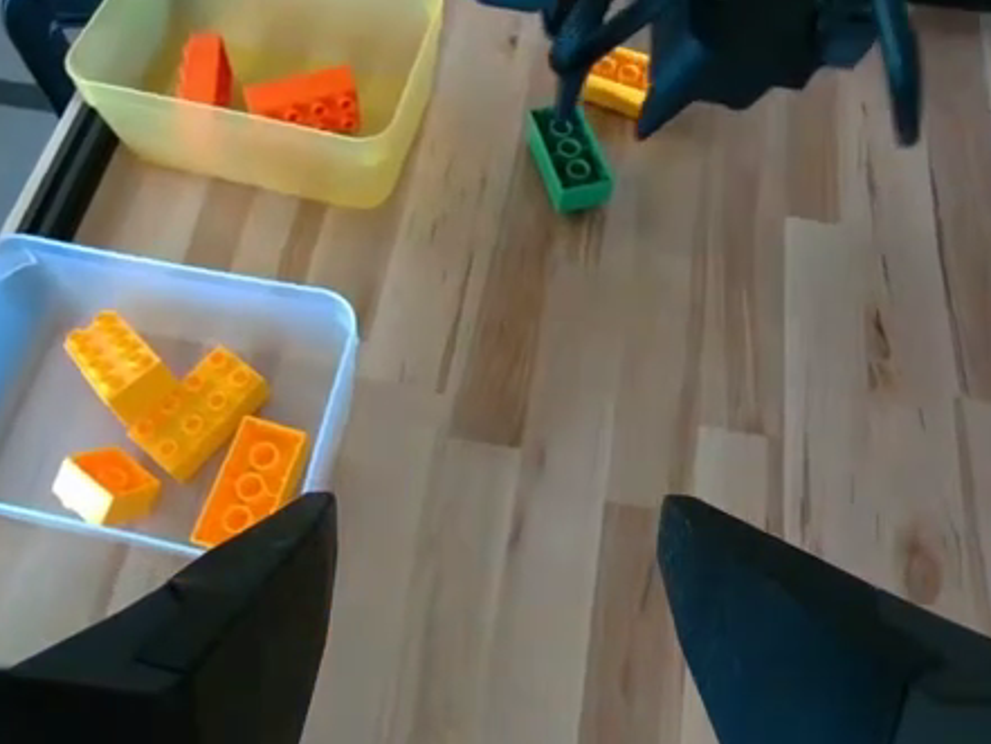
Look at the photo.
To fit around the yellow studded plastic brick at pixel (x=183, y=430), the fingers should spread 1.4 inches.
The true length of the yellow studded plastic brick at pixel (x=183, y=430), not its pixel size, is 2.4 inches.
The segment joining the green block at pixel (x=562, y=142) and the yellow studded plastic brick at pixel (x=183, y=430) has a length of 10.5 inches.
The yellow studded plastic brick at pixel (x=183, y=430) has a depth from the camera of 13.7 inches.
